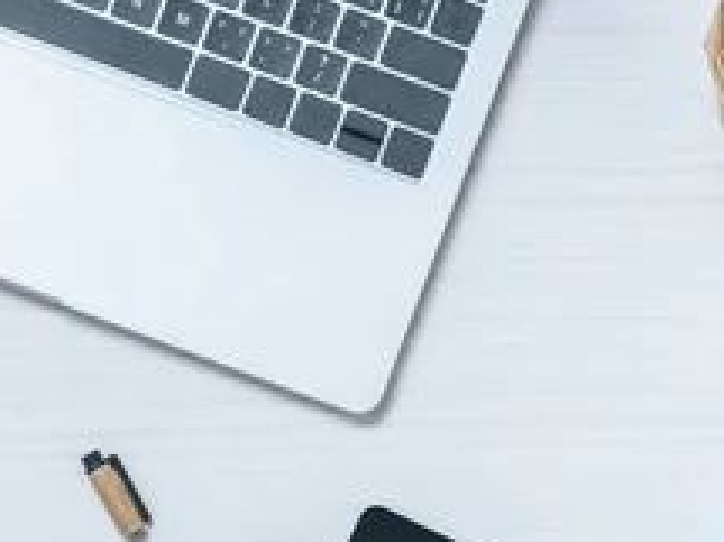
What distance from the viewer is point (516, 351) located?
885mm

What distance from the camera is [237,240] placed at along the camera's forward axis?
2.82 feet

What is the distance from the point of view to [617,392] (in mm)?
887

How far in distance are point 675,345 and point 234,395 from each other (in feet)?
0.67

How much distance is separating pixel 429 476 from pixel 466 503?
0.02m

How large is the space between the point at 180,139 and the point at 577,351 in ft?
0.67

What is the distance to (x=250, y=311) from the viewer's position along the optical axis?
857 millimetres

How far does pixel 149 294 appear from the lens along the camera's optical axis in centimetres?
85

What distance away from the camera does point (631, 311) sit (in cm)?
89

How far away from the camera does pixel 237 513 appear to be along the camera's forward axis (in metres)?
0.87

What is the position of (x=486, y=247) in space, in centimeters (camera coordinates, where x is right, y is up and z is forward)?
(6, 1, 89)

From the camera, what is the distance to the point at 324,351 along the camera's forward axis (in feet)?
2.82

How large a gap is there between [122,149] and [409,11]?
142mm

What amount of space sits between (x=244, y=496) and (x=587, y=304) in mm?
181

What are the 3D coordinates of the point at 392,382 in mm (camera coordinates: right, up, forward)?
(14, -51, 876)

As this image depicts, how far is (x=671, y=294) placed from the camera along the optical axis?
897 mm

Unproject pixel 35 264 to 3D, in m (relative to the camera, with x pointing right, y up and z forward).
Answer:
(-0.15, 0.00, 0.85)

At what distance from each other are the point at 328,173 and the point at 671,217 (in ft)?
0.53
